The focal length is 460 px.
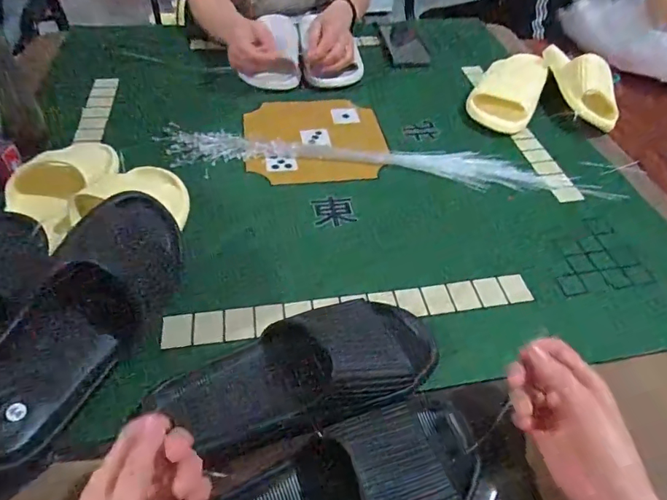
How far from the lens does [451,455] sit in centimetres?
39.2

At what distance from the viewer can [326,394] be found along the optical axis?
429 mm

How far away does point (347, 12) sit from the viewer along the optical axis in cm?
86.3

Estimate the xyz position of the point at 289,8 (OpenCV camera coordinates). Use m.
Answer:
(-0.100, -0.553, 1.067)

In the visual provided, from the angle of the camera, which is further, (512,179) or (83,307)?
(512,179)

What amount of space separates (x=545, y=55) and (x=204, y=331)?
81.0 centimetres

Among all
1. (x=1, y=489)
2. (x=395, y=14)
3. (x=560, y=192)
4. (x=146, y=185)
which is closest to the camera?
(x=1, y=489)

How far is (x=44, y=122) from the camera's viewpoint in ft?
2.29

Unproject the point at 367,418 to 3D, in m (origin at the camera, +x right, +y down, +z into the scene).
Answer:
(0.031, 0.152, 0.418)

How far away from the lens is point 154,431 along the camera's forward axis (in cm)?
30.1

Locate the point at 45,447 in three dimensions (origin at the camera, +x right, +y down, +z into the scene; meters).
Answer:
(-0.238, 0.164, 0.396)

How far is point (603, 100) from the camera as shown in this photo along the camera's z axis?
740 mm

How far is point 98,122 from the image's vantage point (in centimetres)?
75.1

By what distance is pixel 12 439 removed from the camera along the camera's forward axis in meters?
0.38

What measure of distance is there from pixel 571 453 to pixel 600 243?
313 millimetres

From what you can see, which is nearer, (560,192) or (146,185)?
(146,185)

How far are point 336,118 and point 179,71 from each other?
332 mm

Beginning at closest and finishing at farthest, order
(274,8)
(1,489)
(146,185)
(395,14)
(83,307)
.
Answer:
(1,489), (83,307), (146,185), (274,8), (395,14)

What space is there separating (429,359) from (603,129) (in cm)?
54.2

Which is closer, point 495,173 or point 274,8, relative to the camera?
point 495,173

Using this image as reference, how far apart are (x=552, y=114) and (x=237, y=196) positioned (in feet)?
1.84

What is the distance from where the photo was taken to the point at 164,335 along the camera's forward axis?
18.79 inches

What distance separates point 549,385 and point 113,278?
1.333ft
